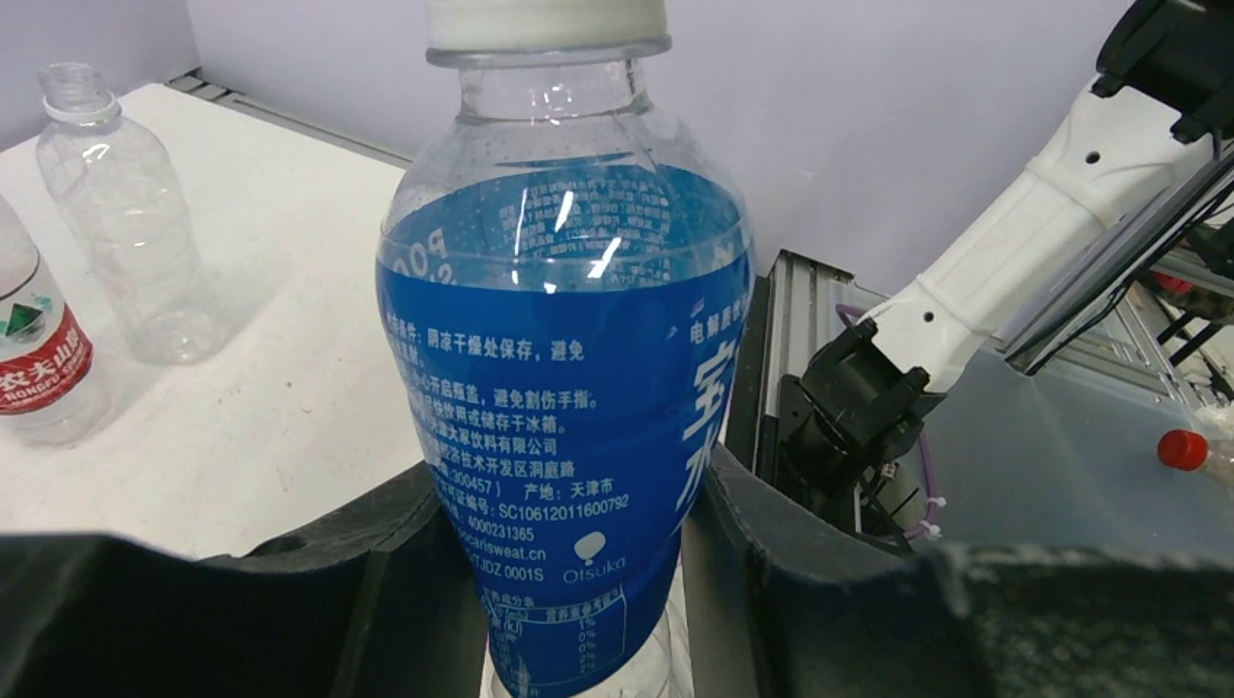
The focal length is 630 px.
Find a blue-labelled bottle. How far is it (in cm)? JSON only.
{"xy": [563, 255], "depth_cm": 7.1}
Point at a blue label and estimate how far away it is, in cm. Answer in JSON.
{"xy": [568, 384], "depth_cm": 7.4}
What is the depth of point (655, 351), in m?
0.07
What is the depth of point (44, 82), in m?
0.32
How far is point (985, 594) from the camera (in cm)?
3.3
